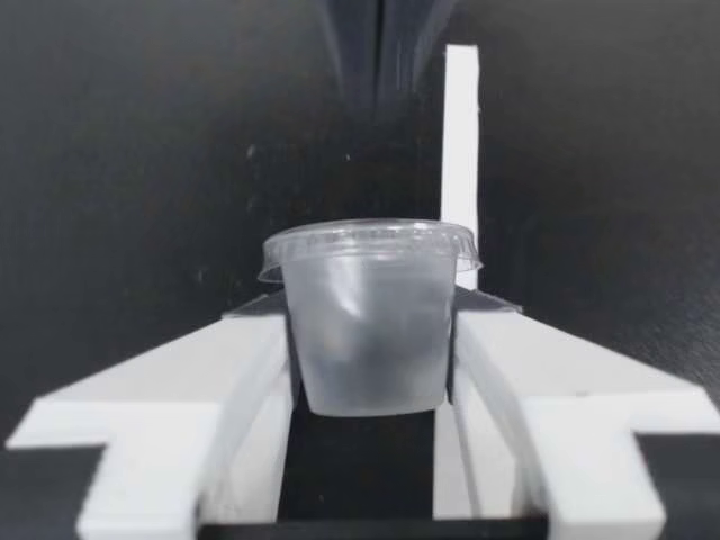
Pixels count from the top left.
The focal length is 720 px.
### closer one? the lid at pixel column 371, row 239 / the spot at pixel column 36, row 297
a) the spot at pixel column 36, row 297
b) the lid at pixel column 371, row 239
b

### What's the z-distance of the spot at pixel column 530, row 143 from the camera?
a) 4.8 inches
b) 7.1 inches
b

### From where this photo was taken, how far away is the spot at pixel column 425, row 203?
a) 3.2 inches
b) 6.8 inches
b

### I want to know how far the lid at pixel column 371, row 239 is from the spot at pixel column 451, row 451.
a) 4.1 inches
b) 2.6 inches
c) 1.6 inches
b

